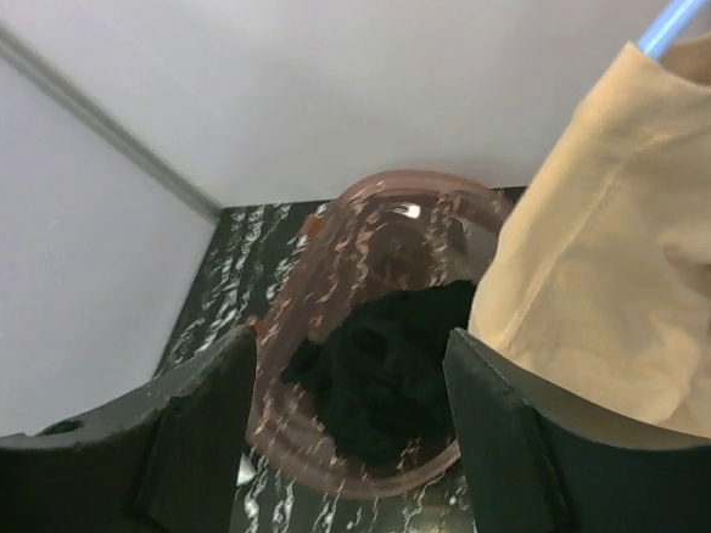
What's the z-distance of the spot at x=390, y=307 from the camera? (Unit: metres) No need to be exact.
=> It's roughly 0.61 m from the lens.
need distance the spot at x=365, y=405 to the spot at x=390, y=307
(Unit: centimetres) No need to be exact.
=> It comes to 14 cm.
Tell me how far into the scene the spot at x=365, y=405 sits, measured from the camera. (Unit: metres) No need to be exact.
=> 0.52 m from the camera.
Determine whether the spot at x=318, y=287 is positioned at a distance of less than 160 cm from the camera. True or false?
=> true
